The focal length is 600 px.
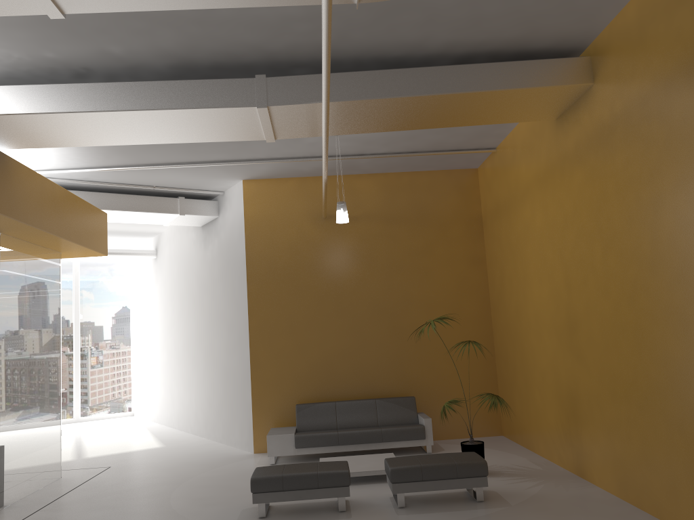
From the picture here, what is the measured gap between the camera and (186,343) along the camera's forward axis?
41.2ft

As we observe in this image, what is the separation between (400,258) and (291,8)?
223 inches

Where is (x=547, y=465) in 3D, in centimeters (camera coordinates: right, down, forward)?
(252, 258, 753)

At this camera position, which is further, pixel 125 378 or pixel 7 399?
pixel 125 378

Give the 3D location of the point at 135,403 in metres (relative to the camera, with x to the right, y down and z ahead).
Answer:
(-5.67, 3.85, 16.14)

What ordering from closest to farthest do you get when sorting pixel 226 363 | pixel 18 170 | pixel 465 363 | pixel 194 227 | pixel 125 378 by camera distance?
pixel 18 170
pixel 465 363
pixel 226 363
pixel 194 227
pixel 125 378

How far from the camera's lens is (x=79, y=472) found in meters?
8.94

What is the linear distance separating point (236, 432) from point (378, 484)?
12.7 feet

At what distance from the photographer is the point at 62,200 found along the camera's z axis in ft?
26.4

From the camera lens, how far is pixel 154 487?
25.3 ft

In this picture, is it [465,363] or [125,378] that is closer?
[465,363]

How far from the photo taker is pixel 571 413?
22.9 feet

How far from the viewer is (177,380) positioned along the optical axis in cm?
1304

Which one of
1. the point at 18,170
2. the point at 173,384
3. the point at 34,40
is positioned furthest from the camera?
the point at 173,384

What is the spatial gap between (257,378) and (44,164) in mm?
4537

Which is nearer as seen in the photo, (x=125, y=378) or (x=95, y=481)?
(x=95, y=481)

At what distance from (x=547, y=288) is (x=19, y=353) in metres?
6.73

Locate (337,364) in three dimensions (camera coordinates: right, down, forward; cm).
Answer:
(-16, 171, 983)

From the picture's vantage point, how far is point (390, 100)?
5951 millimetres

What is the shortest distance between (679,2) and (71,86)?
531 cm

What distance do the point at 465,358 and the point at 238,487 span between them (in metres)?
4.33

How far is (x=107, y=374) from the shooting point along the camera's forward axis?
52.9 ft

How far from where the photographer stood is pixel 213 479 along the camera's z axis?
795cm
